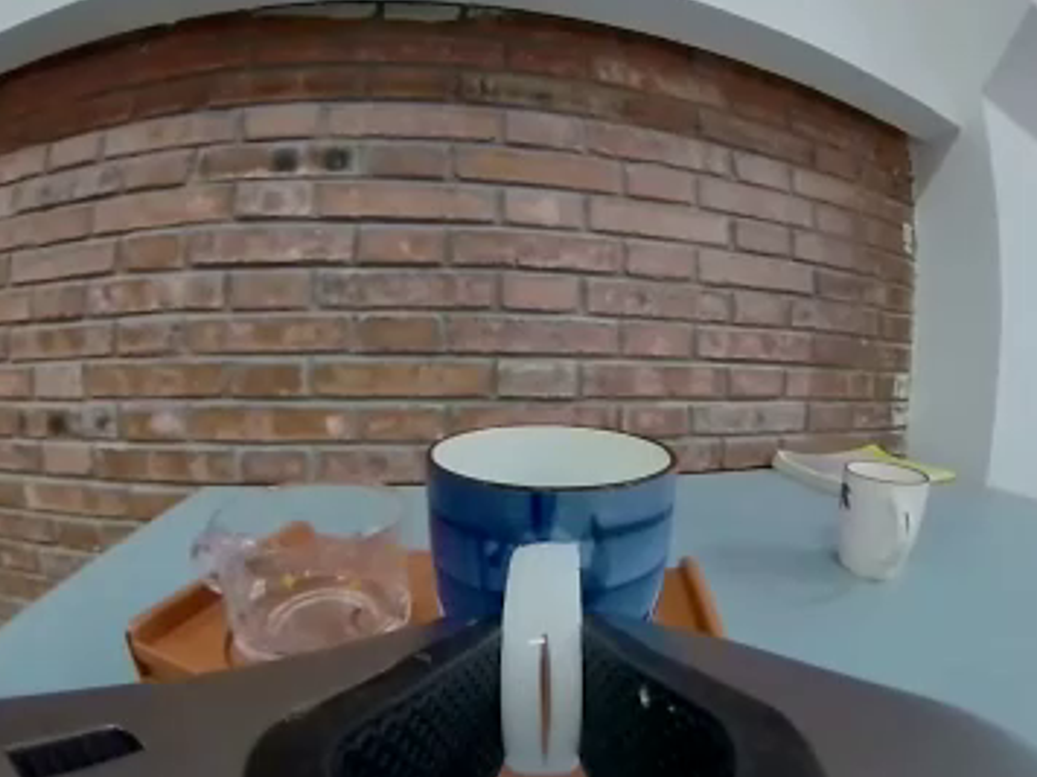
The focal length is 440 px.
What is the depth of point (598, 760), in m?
0.085
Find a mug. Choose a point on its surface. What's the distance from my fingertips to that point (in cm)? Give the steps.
Where the fingertips would meet: at (515, 611), depth ≈ 10.7 cm
Mug: at (551, 507), depth ≈ 11.0 cm
Forward = object depth − fingertip depth = 11.0 − 10.7 = 0.3 cm
Right of the fingertips ≈ 0.9 cm
Down from the fingertips ≈ -2.7 cm
Straight-line distance = √(forward² + right² + down²) = √(0.3² + 0.9² + (-2.7)²) = 2.9 cm
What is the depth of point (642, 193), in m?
0.596
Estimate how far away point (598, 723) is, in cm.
8.7
